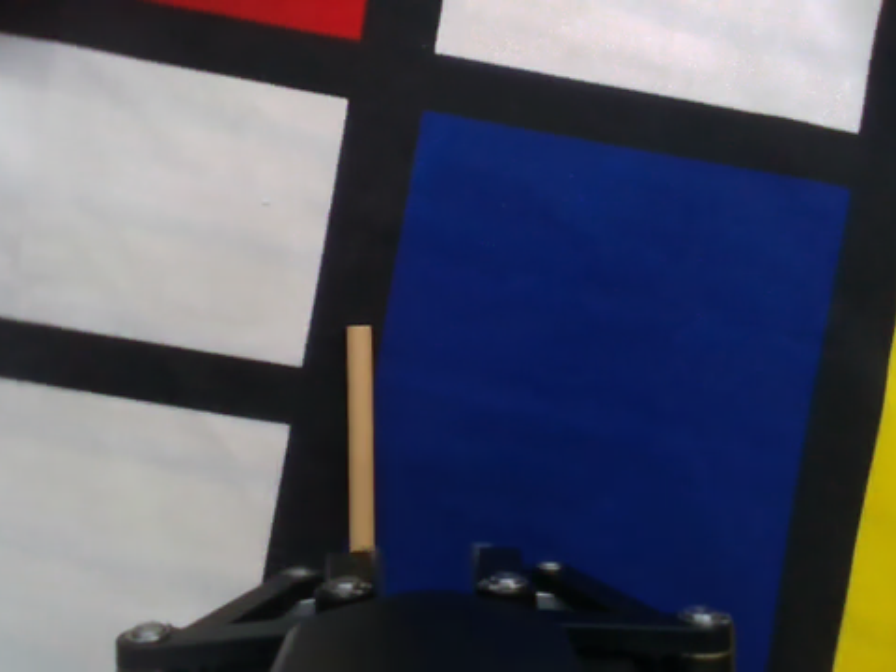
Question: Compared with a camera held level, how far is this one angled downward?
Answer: 87 deg

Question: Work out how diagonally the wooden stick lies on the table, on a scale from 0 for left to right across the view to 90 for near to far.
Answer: 90 deg

